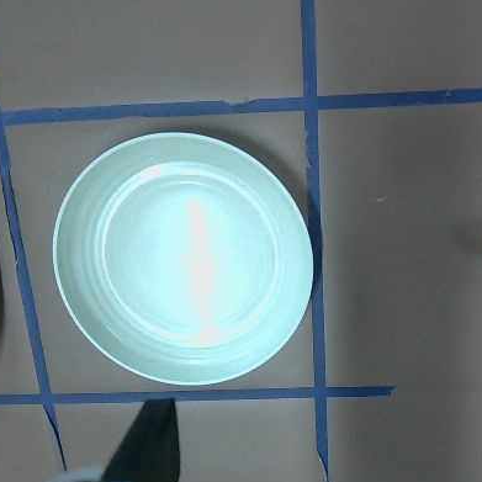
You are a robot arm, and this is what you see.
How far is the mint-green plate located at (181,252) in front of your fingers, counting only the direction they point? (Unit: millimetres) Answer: 298 mm along the approach axis.
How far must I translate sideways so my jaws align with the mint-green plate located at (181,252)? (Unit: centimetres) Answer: It comes to 11.8 cm to the left.
